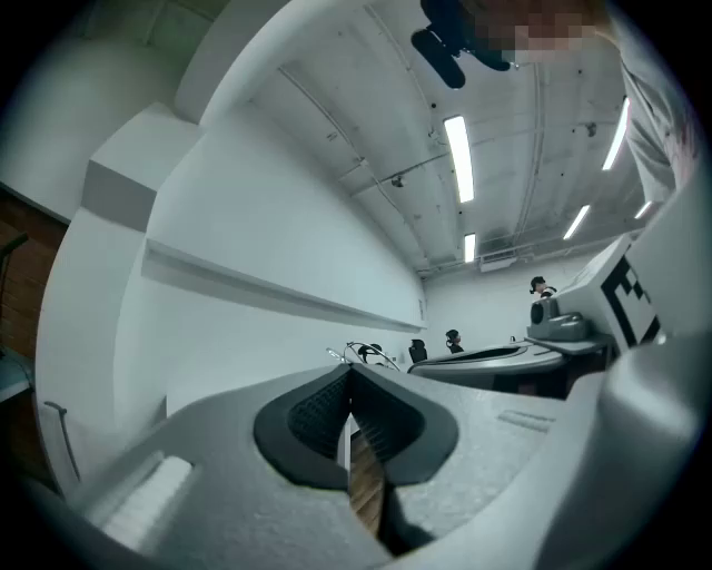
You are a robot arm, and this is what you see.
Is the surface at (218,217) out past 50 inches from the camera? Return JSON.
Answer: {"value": false}
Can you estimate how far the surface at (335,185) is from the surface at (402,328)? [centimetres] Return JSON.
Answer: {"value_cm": 272.0}
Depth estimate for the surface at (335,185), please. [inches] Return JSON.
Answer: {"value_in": 75.6}
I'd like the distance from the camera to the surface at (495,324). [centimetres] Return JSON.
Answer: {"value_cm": 349.6}
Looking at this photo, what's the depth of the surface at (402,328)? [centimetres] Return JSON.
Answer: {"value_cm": 315.8}
